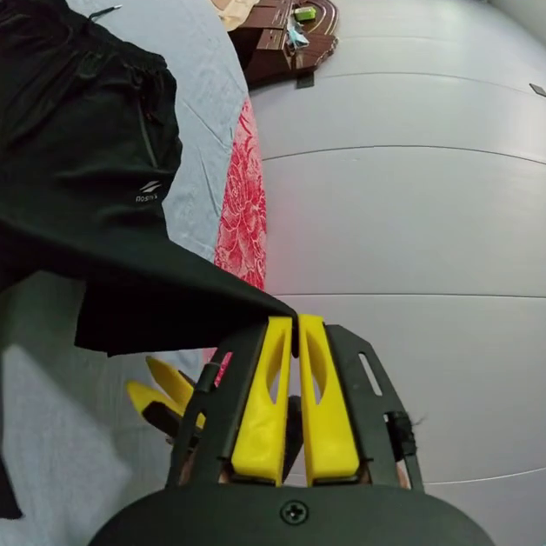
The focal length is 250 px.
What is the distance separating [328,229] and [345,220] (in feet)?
0.19

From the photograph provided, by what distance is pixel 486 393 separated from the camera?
48.1 cm

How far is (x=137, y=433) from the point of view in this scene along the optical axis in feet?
0.86

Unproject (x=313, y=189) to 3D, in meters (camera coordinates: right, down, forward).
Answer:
(0.122, -0.265, 0.762)

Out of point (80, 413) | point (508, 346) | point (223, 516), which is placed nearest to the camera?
point (223, 516)

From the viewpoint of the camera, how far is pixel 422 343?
0.58m

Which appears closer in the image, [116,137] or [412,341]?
[116,137]

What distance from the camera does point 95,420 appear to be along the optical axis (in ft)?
0.69

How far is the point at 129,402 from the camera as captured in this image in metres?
0.26

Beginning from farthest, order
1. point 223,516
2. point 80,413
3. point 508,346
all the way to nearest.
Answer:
1. point 508,346
2. point 80,413
3. point 223,516

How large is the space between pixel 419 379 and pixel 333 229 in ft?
1.63

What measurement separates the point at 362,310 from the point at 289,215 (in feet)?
1.20

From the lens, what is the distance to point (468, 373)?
513 millimetres

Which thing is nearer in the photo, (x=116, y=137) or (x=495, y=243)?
(x=116, y=137)

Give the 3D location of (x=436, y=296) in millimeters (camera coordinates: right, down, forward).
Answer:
(449, 50, 587)

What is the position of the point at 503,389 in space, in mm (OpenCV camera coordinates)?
(683, 306, 464)

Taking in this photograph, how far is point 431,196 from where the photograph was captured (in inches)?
25.30

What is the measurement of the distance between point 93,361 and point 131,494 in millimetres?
197

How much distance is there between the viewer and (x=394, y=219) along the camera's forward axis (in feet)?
2.18

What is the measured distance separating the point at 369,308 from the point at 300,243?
27.9 centimetres

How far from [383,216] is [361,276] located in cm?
19.4

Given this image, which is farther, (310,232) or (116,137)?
(310,232)

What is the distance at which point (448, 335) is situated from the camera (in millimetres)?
556
